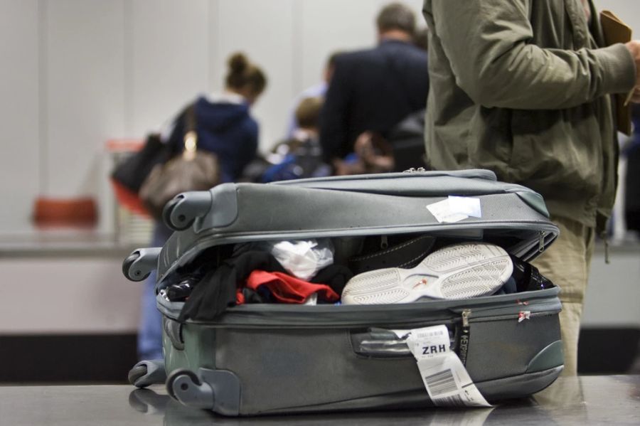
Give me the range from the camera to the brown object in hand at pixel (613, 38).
About 9.6 ft.

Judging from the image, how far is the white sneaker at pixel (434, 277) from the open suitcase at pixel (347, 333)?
About 0.6 ft.

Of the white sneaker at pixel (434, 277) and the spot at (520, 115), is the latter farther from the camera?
Yes.

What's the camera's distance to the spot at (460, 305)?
About 7.6 ft.

